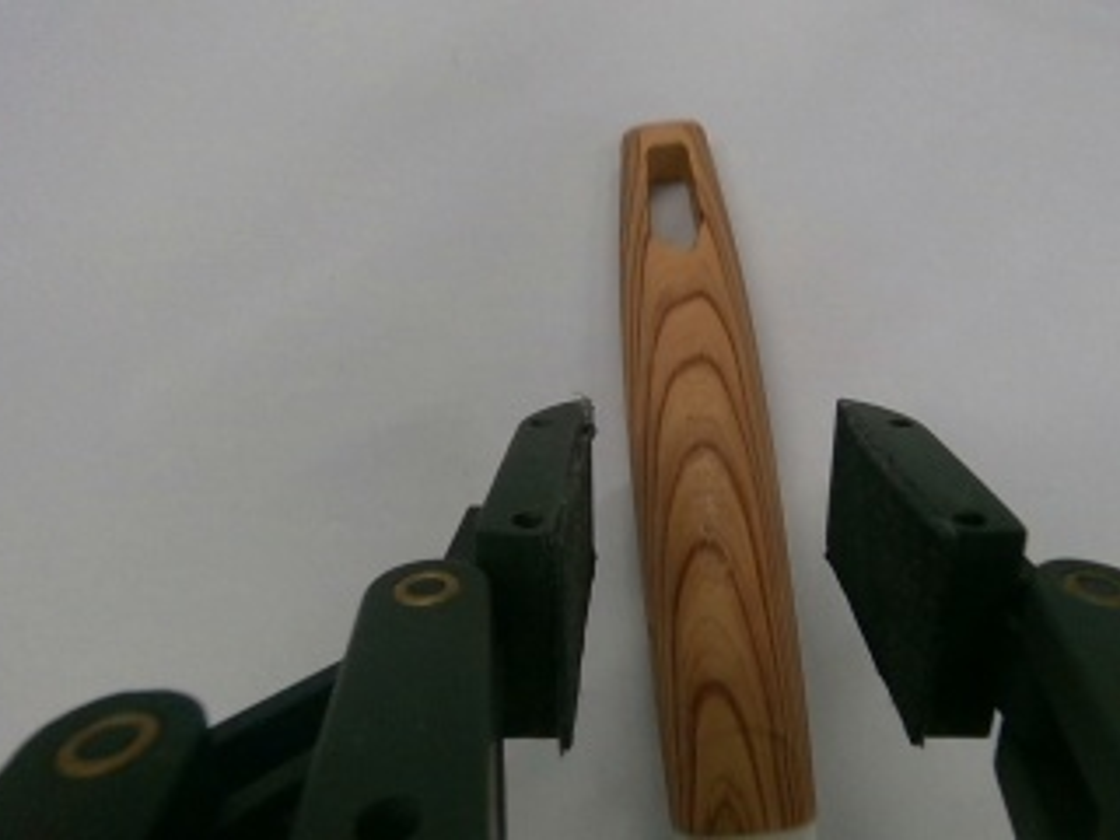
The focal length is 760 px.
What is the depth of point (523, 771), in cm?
12.5
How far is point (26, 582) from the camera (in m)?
0.14
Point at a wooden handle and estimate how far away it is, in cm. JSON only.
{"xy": [708, 579], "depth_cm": 11.3}
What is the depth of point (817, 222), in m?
0.15
